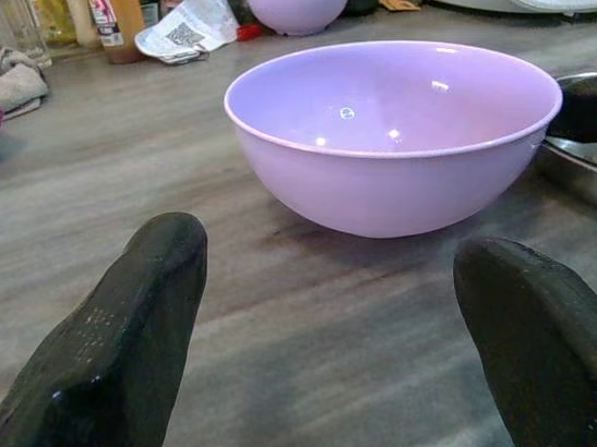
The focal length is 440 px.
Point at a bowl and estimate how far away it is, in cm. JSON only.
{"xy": [380, 137], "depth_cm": 25.2}
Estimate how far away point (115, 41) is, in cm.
49.0
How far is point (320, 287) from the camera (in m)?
0.184
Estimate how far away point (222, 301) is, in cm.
18.2
